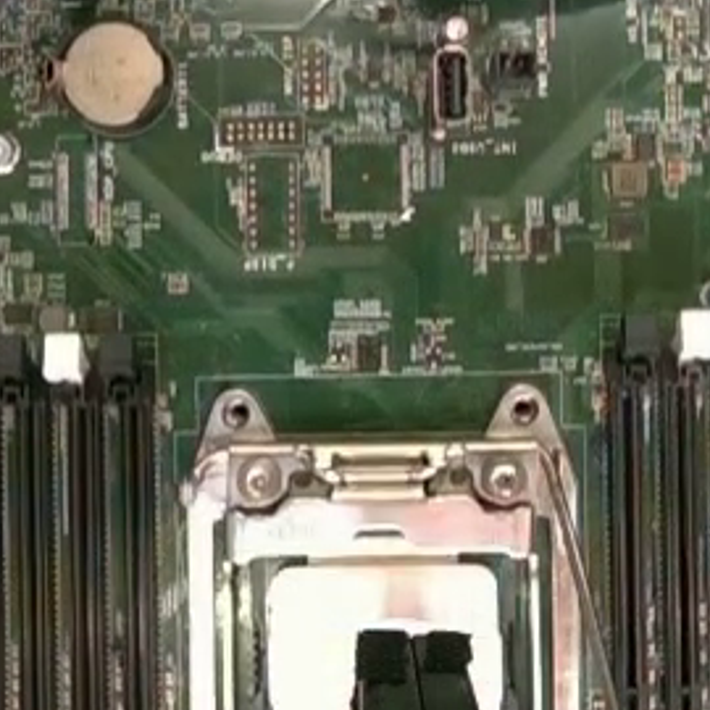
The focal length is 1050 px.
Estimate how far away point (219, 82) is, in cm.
20.6
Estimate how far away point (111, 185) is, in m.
0.206
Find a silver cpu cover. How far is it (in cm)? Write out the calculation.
Position in the image: (337, 537)
Edges: (187, 575), (573, 571)
Size in the image = √((573 - 187)² + (575 - 571)²) = 386 px
Actual size ≈ 7.4 cm
Distance from the camera = focal length × actual size / size in the image = 1050 × 7.4 / 386 = 20.1 cm
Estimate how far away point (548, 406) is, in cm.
20.2
